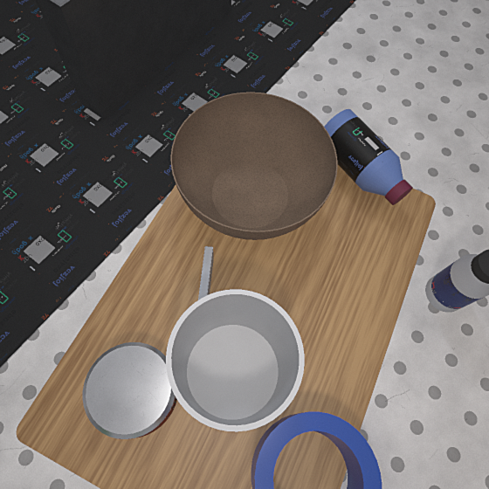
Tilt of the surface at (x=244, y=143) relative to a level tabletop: 49°
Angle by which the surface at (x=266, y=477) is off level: 0°
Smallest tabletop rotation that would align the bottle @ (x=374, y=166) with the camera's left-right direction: 54°
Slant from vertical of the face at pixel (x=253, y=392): 90°
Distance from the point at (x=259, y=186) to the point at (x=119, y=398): 0.280 meters
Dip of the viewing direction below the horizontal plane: 66°
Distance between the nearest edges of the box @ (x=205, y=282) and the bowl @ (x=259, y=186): 0.017 meters
